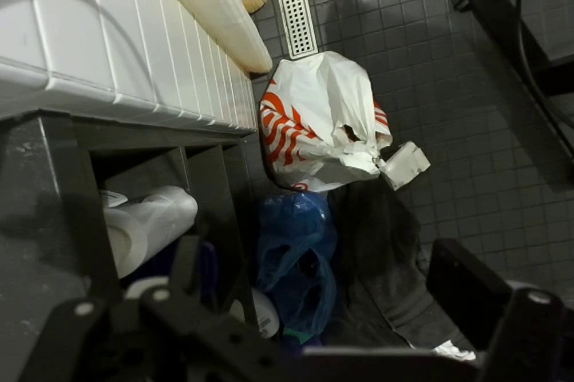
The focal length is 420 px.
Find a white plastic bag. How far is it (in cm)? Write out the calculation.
Pixel: (318, 104)
Edge pixels: (310, 56), (335, 187)
Size in the image = √((335 − 310)² + (187 − 56)²) = 133 px
Physical size ≈ 33.0 cm
Distance from the camera = focal length × physical size ÷ size in the image = 420 × 33.0 ÷ 133 = 104.2 cm
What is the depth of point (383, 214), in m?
1.100
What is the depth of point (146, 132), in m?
0.428
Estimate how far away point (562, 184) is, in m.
1.096
